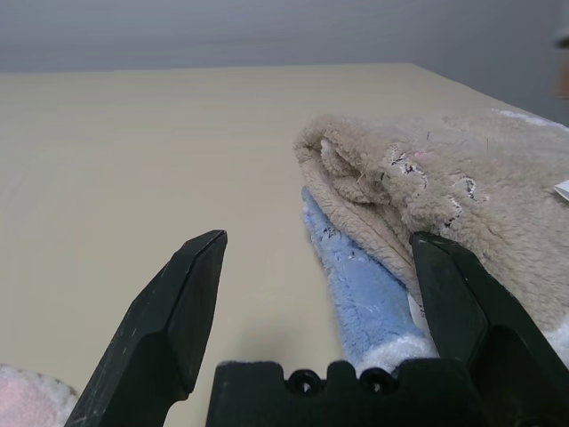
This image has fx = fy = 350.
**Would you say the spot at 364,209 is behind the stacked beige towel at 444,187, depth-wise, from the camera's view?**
Yes.

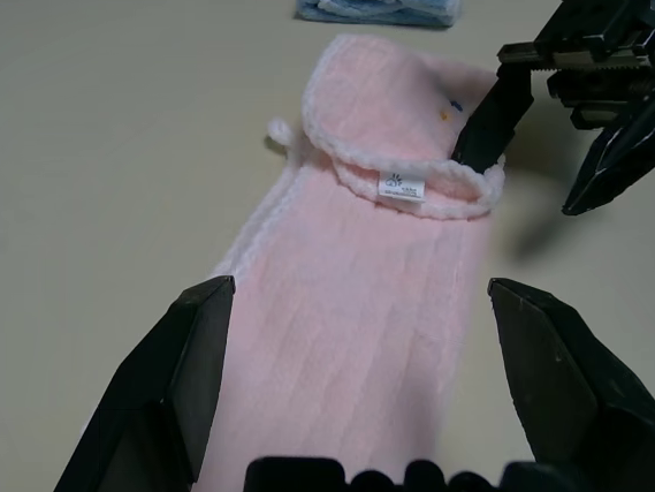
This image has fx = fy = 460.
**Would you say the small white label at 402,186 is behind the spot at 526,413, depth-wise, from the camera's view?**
Yes.

